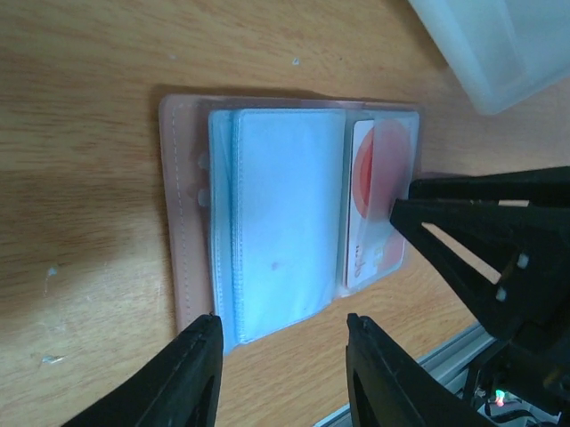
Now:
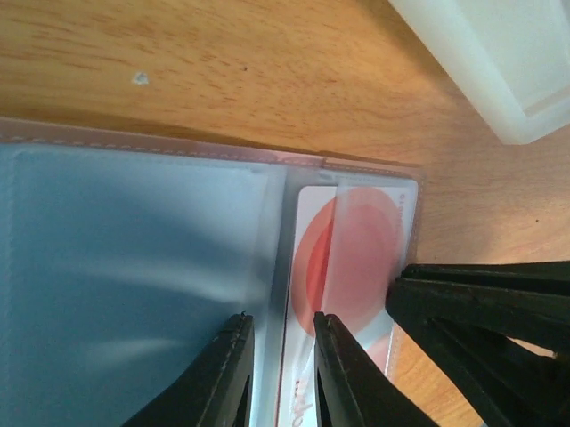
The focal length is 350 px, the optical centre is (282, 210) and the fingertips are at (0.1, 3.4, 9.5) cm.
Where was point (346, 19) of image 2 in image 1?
[391, 30]
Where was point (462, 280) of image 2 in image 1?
[441, 196]
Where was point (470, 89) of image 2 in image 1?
[462, 77]
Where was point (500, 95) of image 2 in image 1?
[478, 81]
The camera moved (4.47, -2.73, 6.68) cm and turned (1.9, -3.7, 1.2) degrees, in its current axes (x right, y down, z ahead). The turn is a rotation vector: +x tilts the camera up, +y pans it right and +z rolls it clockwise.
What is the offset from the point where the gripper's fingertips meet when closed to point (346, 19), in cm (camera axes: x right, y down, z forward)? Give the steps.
Same point in image 1: (391, 30)
Lens distortion: small
Corrected for the turn = (391, 30) rotated by (-1.9, 3.7, -1.2) degrees = (411, 38)
Parallax in x = 411 − 346 = 65 px
Pixels from centre = 411 − 282 = 129 px
Depth = (focal length × move right − pixels from centre × move ahead) ÷ parallax = (350 × 4.47 − 129 × 6.68) ÷ 65 = (1564.5 − 861.72) ÷ 65 = 702.78 ÷ 65 = 10.8 cm
Right of the camera = (x − centre x) × depth ÷ focal length = (346 − 282) × 10.8 ÷ 350 = 2.0 cm
Down from the camera = (y − centre y) × depth ÷ focal length = (19 − 210) × 10.8 ÷ 350 = -5.9 cm
From the fingertips = (right, down, depth) − fingertips = (2.0, -5.9, 10.8) − (0.1, 3.4, 9.5) = (1.9, -9.3, 1.3) cm
Between the fingers? no
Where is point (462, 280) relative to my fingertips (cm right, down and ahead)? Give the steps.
Same point in image 1: (441, 196)
Lens distortion: small
Corrected for the turn = (441, 196) rotated by (-1.9, 3.7, -1.2) degrees = (469, 204)
Parallax in y = 204 − 280 = -76 px
Pixels from centre = 204 − 210 = -6 px
Depth = (focal length × move down − pixels from centre × move ahead) ÷ parallax = (350 × (-2.73) − (-6) × 6.68) ÷ (-76) = (-955.5 − (-40.08)) ÷ (-76) = -915.42 ÷ (-76) = 12.0 cm
Right of the camera = (x − centre x) × depth ÷ focal length = (462 − 282) × 12.0 ÷ 350 = 6.2 cm
Down from the camera = (y − centre y) × depth ÷ focal length = (280 − 210) × 12.0 ÷ 350 = 2.4 cm
From the fingertips = (right, down, depth) − fingertips = (6.2, 2.4, 12.0) − (0.1, 3.4, 9.5) = (6.1, -1.0, 2.5) cm
Between the fingers? no
